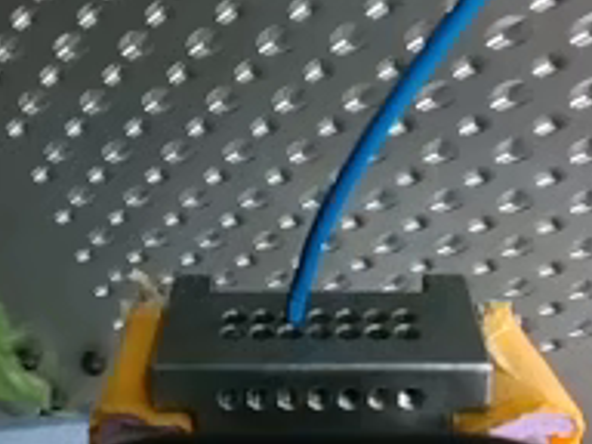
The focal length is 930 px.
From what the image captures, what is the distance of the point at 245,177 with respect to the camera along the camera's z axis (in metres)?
0.287

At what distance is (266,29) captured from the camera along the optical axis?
9.61 inches

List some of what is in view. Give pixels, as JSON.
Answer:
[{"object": "blue cable", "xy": [417, 72]}]

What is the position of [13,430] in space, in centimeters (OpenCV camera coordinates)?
(-12.7, 9.4, 42.3)

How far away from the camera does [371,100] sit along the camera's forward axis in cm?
25.6

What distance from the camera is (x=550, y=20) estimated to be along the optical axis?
0.226m

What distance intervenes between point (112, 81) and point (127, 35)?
0.71 inches

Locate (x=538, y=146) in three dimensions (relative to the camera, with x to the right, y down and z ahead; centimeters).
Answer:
(6.7, -2.1, 25.6)

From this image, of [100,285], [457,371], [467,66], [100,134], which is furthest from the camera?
[100,285]

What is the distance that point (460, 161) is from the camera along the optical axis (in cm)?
26.5

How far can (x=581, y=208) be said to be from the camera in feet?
0.889

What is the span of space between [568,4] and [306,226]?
0.112 metres

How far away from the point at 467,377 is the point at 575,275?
7.54 inches

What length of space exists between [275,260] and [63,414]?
16.1 centimetres

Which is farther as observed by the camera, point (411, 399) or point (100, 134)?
point (100, 134)

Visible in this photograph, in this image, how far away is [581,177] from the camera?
26.1 cm

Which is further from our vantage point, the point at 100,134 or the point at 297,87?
the point at 100,134

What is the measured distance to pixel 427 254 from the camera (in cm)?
29.7
